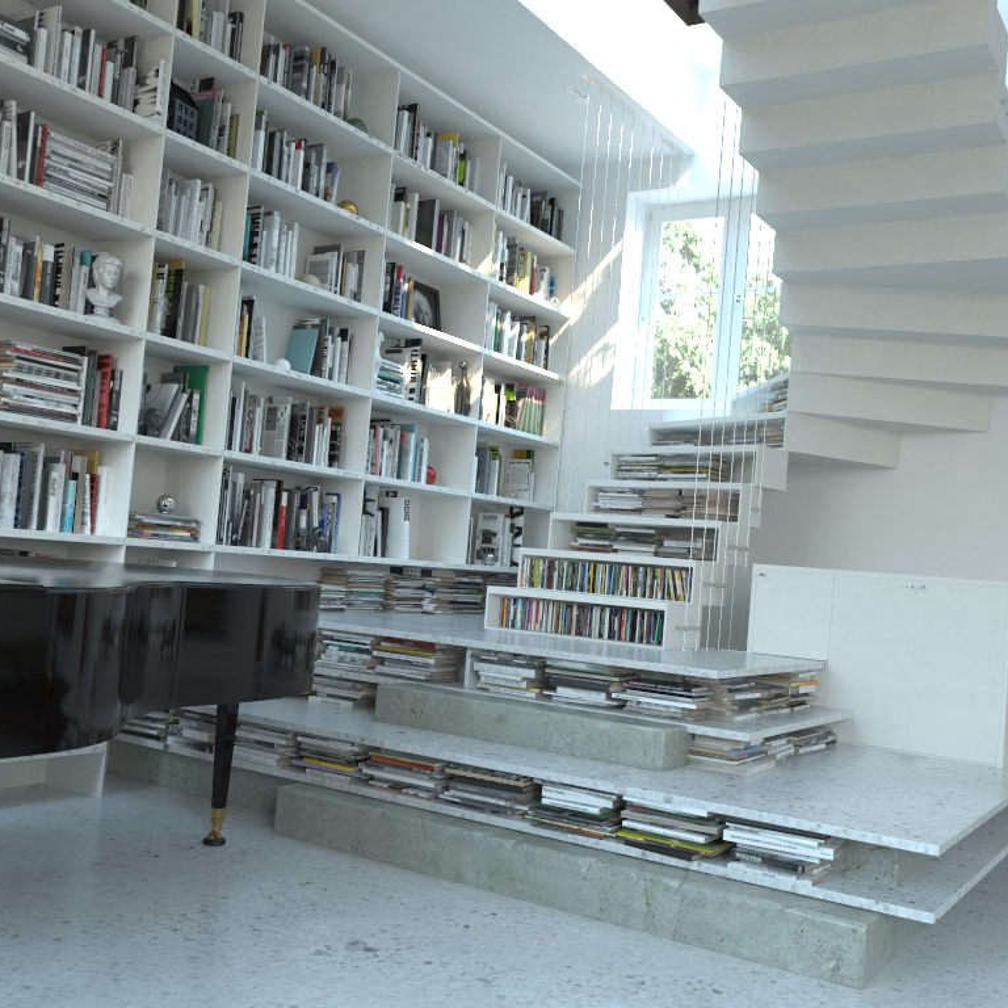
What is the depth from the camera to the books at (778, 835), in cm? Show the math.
Opposite edges: (725, 825), (826, 841)
Real size parallel to the image plane ≈ 26.8 cm
Size in pixels = √((826 - 725)² + (841 - 825)²) = 102 px
Focal length ≈ 1160 px
Distance = focal length × real size / size in pixels = 1160 × 26.8 / 102 = 304.8 cm
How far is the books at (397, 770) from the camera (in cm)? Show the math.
Opposite edges: (365, 768), (445, 773)
Real size parallel to the image plane ≈ 25.9 cm
Size in pixels = √((445 - 365)² + (773 - 768)²) = 80 px
Distance = focal length × real size / size in pixels = 1160 × 25.9 / 80 = 375.6 cm
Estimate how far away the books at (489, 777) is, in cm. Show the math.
Opposite edges: (444, 769), (533, 783)
Real size parallel to the image plane ≈ 27.3 cm
Size in pixels = √((533 - 444)² + (783 - 769)²) = 90 px
Distance = focal length × real size / size in pixels = 1160 × 27.3 / 90 = 351.9 cm
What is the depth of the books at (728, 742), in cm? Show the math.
Opposite edges: (690, 741), (760, 745)
Real size parallel to the image plane ≈ 22.4 cm
Size in pixels = √((760 - 690)² + (745 - 741)²) = 70 px
Distance = focal length × real size / size in pixels = 1160 × 22.4 / 70 = 371.2 cm
